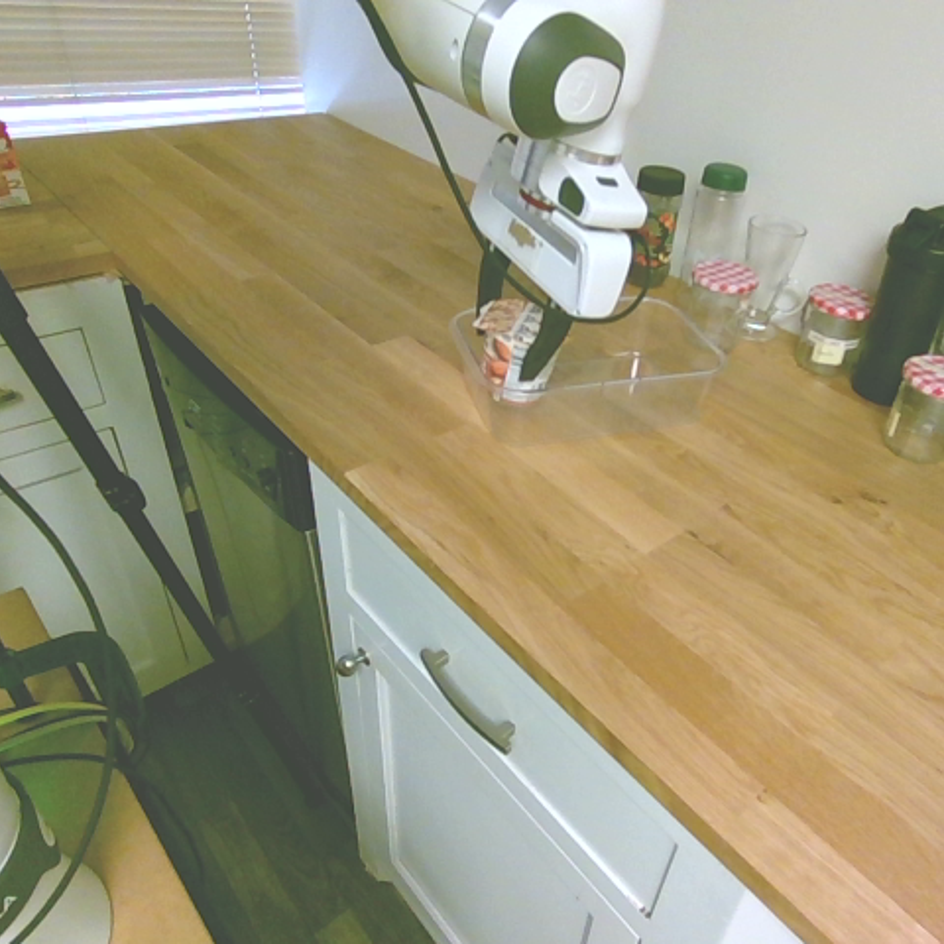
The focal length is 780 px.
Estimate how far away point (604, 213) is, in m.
0.609
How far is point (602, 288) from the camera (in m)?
0.643
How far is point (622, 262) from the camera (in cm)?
64.1
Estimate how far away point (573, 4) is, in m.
0.512
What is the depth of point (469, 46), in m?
0.524
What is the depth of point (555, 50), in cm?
50.7
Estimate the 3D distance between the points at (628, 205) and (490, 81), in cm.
14.9
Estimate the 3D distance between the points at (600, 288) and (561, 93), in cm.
15.9
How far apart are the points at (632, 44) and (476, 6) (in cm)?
12.2
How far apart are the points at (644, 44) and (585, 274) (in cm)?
17.3
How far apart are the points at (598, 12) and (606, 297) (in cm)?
20.7
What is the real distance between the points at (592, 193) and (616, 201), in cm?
2.1
